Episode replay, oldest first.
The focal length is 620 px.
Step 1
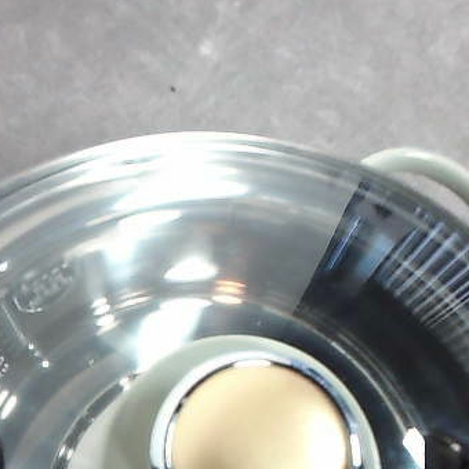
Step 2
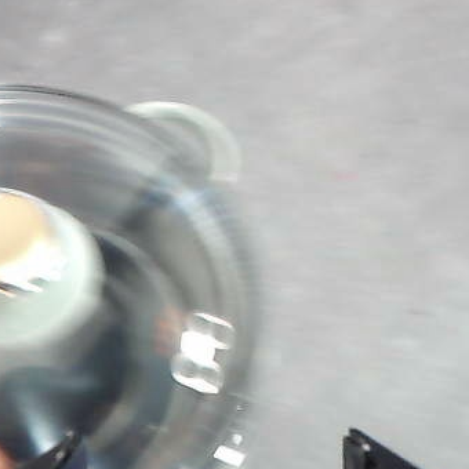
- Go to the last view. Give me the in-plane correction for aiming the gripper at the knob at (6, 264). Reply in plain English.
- About 79 mm left and 10 mm up.
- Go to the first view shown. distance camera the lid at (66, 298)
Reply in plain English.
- Approximately 230 mm.
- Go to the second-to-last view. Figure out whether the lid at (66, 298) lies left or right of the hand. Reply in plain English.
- Left.
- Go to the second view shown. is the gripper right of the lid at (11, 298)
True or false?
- True
